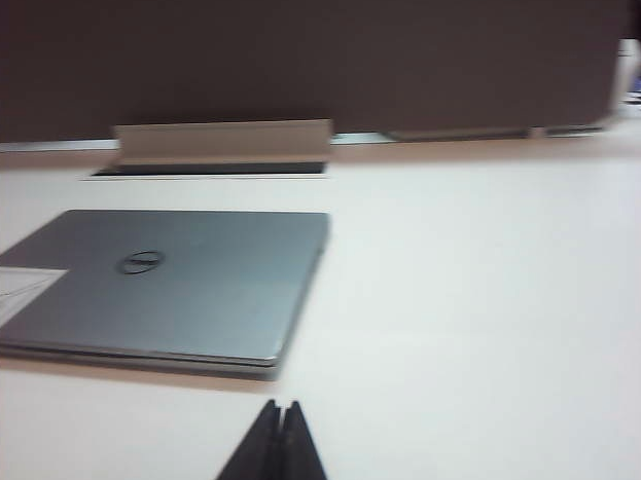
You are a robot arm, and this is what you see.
What depth would a depth sensor at the camera report for pixel column 624, row 426 in cm?
Answer:
27.0 centimeters
How far does pixel column 491, row 149 lie from the point of view of this shot in cm?
Answer:
70.9 centimeters
Which is nearer in depth, pixel column 67, row 199 or pixel column 132, row 361?
Answer:
Pixel column 132, row 361
